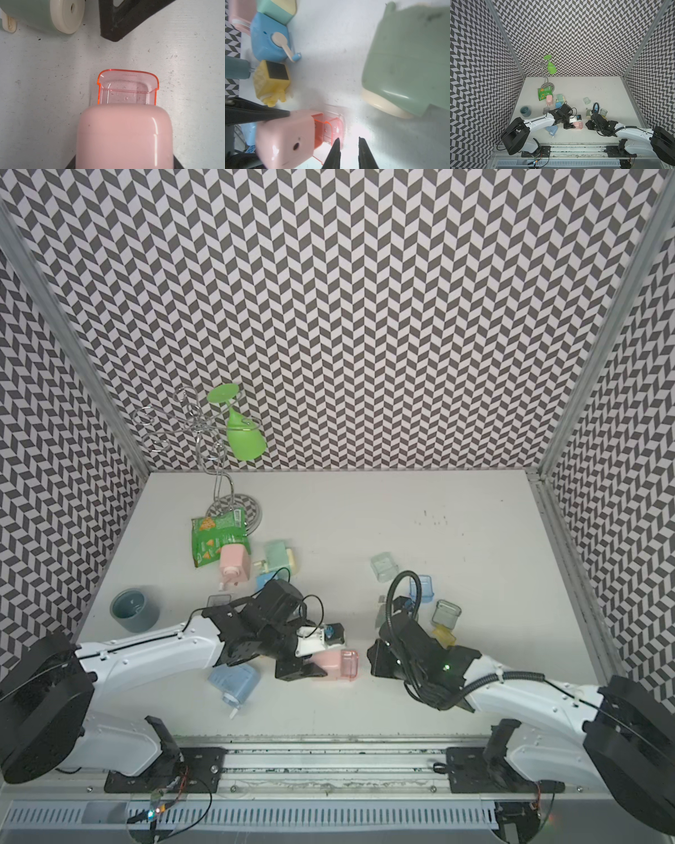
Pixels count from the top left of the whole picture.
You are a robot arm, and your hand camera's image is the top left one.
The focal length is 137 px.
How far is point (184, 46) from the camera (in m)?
0.16
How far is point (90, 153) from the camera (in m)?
0.07
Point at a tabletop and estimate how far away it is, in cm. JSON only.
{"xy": [15, 94], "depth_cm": 15.8}
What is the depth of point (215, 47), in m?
0.16
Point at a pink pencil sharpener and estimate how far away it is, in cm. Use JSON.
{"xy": [124, 143], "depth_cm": 7.2}
